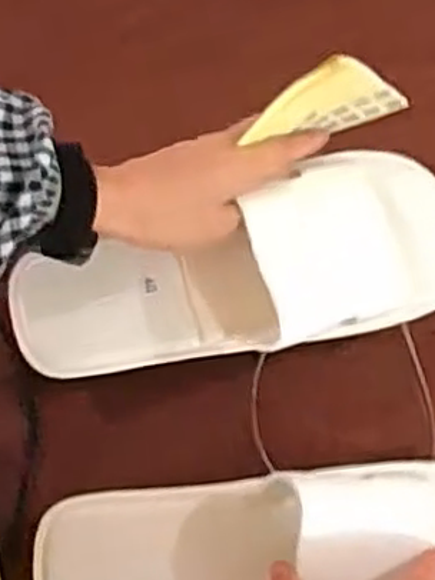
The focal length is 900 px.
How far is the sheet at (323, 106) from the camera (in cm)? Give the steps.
Opposite edges: (238, 144), (400, 91)
True size ~ 10.2 cm
Apparent size = sqrt((400 - 238)**2 + (144 - 91)**2) = 170 px
Distance = focal length * true size / apparent size = 900 * 10.2 / 170 = 54.0 cm
